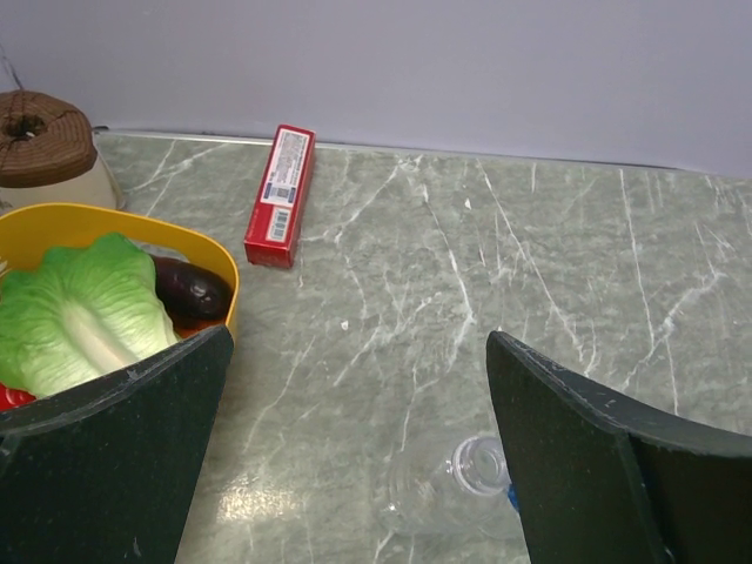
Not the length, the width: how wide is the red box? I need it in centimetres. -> 5.4
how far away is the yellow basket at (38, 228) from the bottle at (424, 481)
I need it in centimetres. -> 40.3
